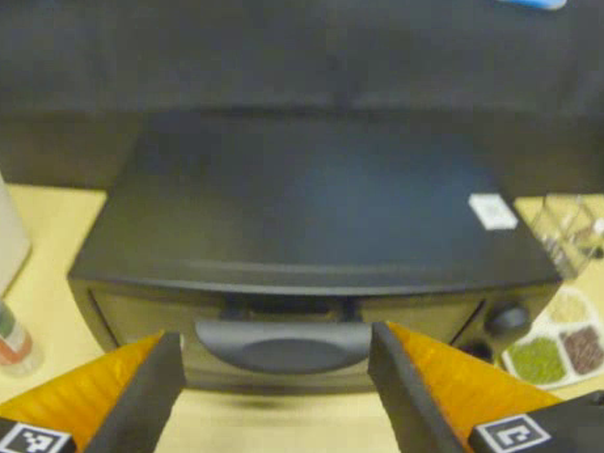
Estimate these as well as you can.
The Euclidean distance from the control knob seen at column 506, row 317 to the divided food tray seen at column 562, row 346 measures 9 in.
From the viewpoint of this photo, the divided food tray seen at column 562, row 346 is 16 in away.
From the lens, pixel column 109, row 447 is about 3 in away.
